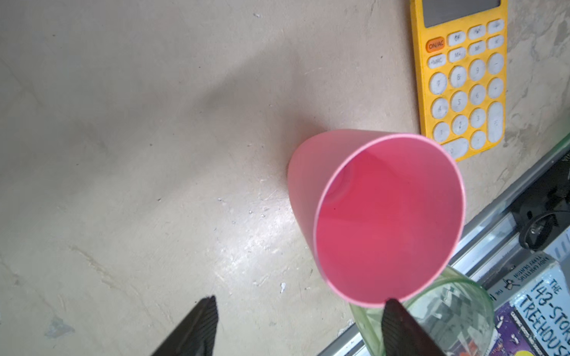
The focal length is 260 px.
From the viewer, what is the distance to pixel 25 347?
0.20 m

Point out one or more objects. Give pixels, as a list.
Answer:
- green cup [453,314]

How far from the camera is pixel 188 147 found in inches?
7.44

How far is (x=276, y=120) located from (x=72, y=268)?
0.18m

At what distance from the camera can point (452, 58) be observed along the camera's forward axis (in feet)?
0.64

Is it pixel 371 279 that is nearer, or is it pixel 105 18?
pixel 371 279

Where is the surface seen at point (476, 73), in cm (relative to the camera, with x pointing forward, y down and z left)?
(20.4, -8.3, -16.2)

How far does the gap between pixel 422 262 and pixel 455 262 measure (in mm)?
177

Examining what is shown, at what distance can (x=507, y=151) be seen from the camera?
0.25 meters

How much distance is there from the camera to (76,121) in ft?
0.57

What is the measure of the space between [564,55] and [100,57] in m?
0.40

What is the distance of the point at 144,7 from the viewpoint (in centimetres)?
16.4

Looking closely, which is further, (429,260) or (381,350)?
(381,350)

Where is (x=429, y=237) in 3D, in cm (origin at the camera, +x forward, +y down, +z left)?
(13.9, 3.0, -8.0)

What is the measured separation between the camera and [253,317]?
233 millimetres

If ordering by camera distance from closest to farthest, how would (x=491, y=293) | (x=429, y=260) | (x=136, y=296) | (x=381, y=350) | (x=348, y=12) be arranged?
(x=429, y=260) → (x=381, y=350) → (x=348, y=12) → (x=136, y=296) → (x=491, y=293)

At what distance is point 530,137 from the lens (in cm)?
25.0

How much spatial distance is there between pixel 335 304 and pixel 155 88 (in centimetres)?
22.8
